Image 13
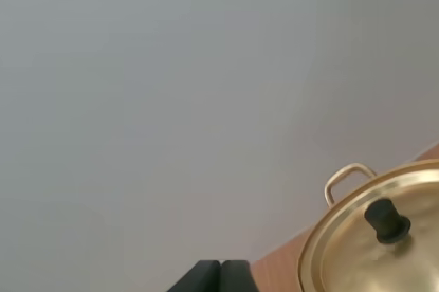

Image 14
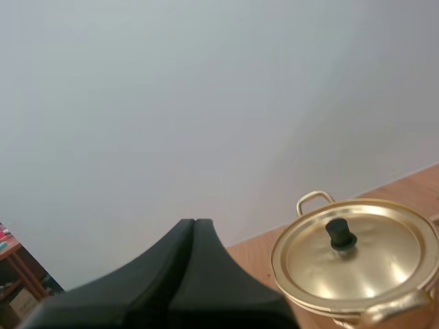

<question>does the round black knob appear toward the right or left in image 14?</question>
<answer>right</answer>
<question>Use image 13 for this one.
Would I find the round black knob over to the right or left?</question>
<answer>right</answer>
